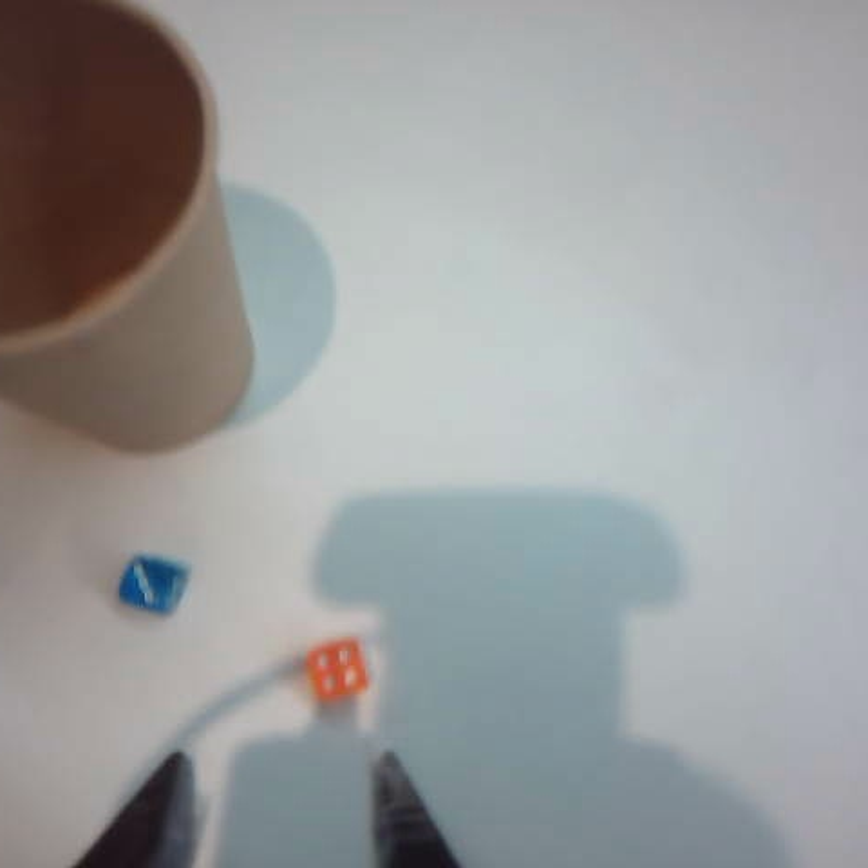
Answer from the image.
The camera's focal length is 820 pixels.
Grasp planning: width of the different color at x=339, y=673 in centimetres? 1.3 cm
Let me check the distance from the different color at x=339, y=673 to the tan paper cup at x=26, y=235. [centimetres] 12.6 cm
